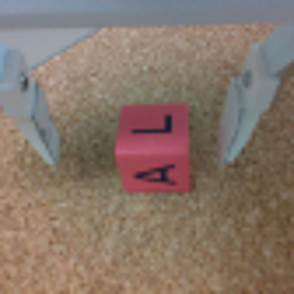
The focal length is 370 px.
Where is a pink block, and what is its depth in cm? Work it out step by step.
Pixel: (152, 148)
Opposite edges: (152, 106), (152, 190)
Size in pixels = 190 - 106 = 84 px
True size ≈ 4.4 cm
Distance from the camera = focal length * true size / size in pixels = 370 * 4.4 / 84 = 19.4 cm
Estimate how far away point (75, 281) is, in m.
0.176
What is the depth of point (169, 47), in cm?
28.0
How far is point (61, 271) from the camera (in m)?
0.180
